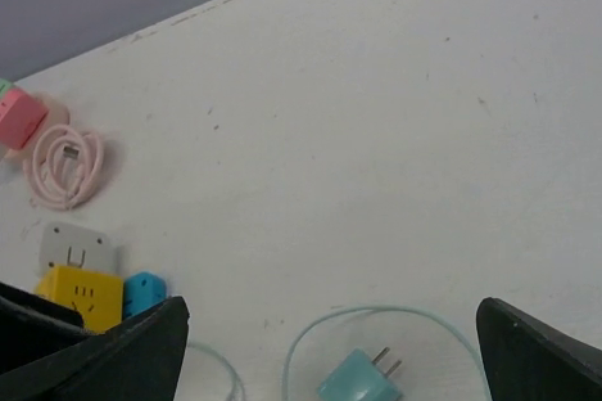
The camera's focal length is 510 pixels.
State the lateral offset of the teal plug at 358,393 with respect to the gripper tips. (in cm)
Right by 1.6 centimeters
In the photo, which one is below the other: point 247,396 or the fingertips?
Point 247,396
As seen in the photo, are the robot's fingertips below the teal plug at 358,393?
No
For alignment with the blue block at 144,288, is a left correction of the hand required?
Yes
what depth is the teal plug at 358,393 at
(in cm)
Around 33.5 centimeters
